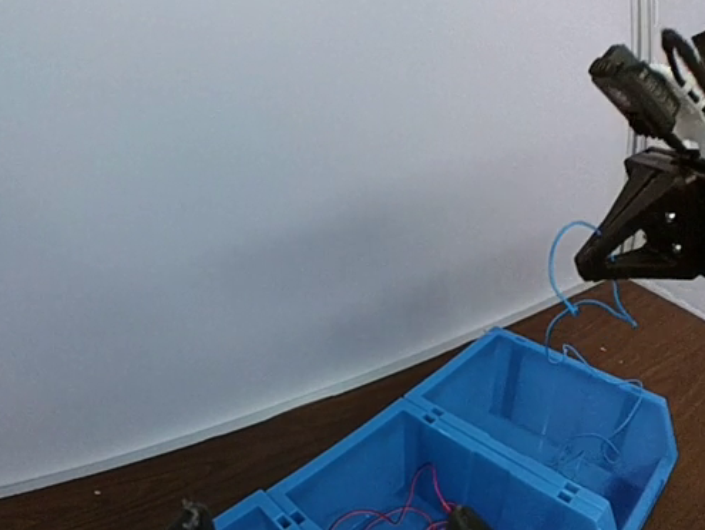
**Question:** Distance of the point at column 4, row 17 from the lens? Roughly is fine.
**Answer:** about 32 cm

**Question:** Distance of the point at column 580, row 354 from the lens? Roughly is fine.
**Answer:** about 62 cm

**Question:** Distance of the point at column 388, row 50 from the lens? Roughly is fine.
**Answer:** about 50 cm

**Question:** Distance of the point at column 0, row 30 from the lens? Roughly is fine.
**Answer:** about 32 cm

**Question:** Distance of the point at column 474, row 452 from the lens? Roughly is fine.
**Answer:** about 35 cm

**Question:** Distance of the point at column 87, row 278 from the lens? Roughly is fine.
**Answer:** about 44 cm

